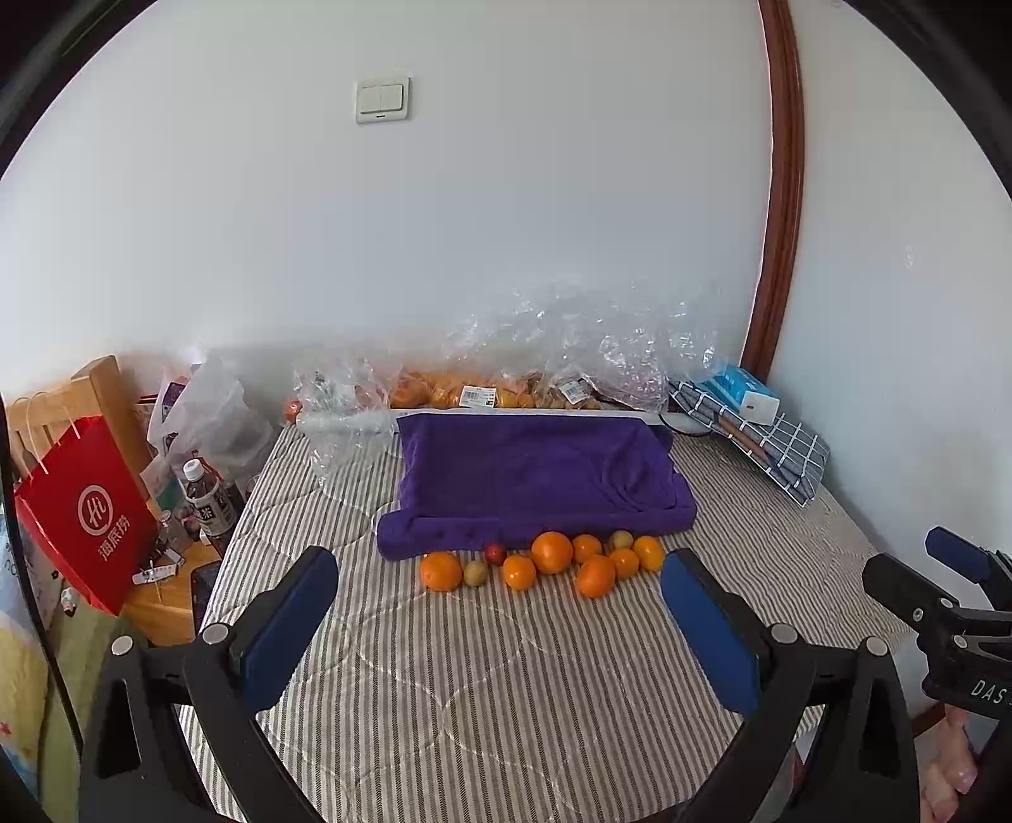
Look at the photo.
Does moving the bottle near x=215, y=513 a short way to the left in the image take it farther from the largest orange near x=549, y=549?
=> yes
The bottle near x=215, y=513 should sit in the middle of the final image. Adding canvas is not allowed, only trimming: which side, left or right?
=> right
